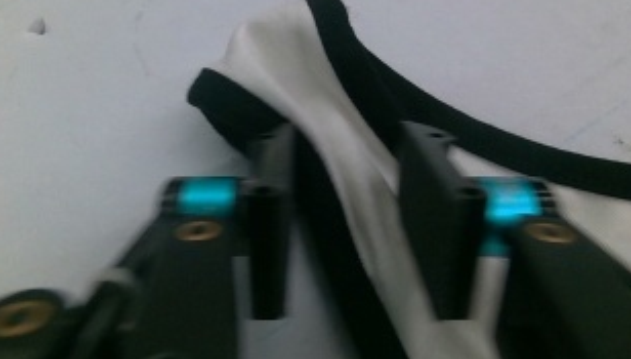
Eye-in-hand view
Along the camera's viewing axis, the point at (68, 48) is 13.1 cm out.
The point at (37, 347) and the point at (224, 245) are 2.6 cm apart.
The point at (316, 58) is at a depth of 11.9 cm.
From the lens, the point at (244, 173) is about 10.2 cm away.
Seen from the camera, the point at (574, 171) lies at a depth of 12.0 cm.
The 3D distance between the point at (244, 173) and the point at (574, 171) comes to 8.7 cm.
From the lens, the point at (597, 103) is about 12.9 cm away.
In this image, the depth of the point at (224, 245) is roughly 6.8 cm.
